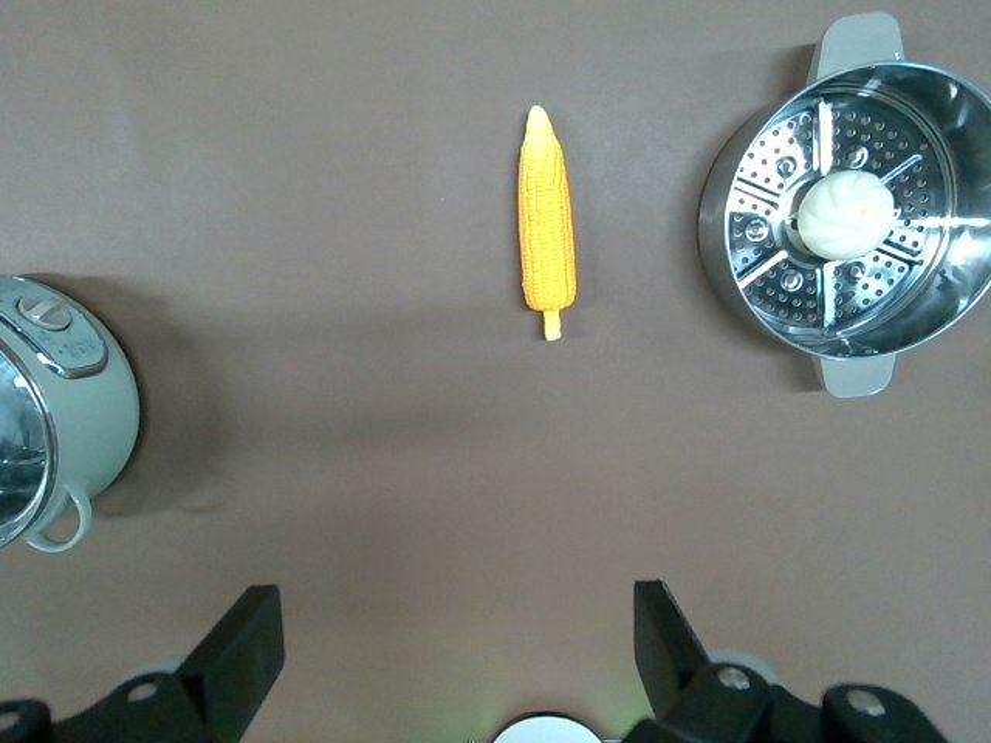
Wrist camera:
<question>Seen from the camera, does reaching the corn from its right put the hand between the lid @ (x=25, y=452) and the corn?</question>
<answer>no</answer>
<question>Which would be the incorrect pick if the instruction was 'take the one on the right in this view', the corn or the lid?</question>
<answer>the lid</answer>
